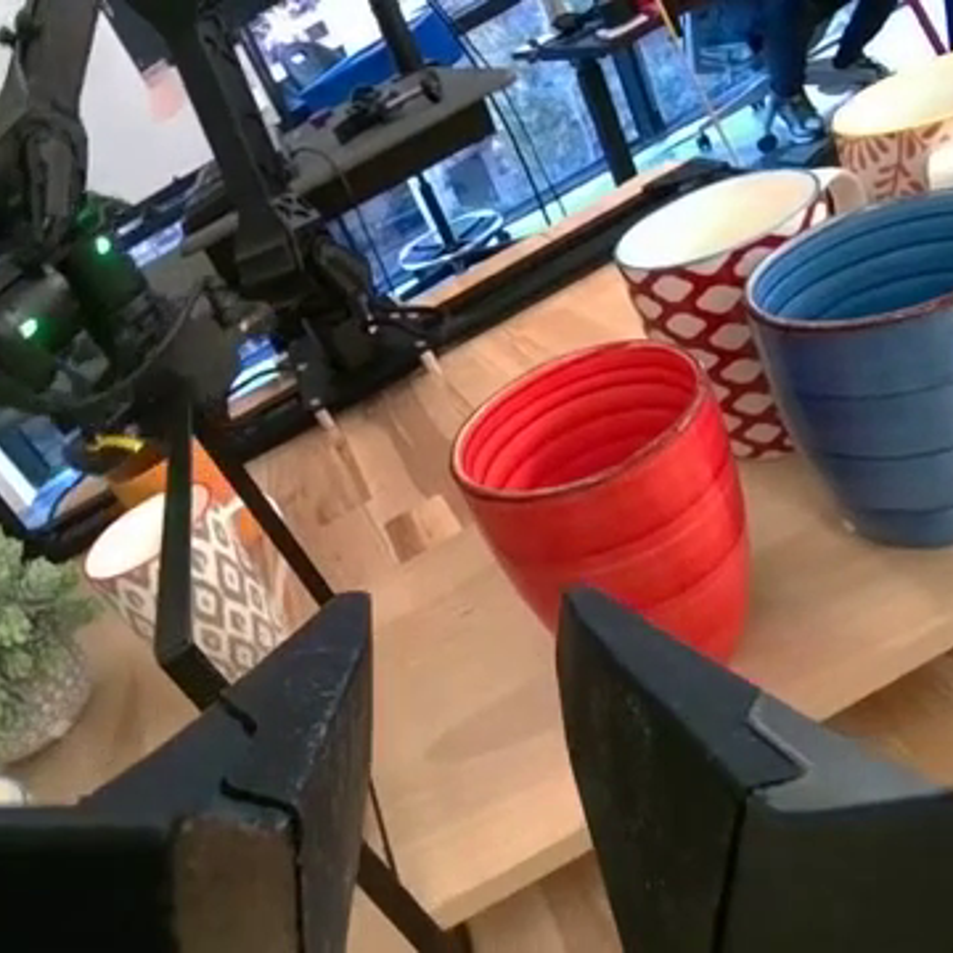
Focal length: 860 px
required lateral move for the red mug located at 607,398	Right
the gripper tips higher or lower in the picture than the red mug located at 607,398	Lower
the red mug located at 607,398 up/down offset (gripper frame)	2.8 centimeters down
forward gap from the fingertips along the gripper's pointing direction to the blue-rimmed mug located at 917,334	14.8 centimeters
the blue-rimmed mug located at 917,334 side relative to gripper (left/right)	Right
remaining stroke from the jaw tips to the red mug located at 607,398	21.1 centimeters
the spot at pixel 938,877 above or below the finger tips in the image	Below
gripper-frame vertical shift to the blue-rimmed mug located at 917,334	0.8 centimeters up
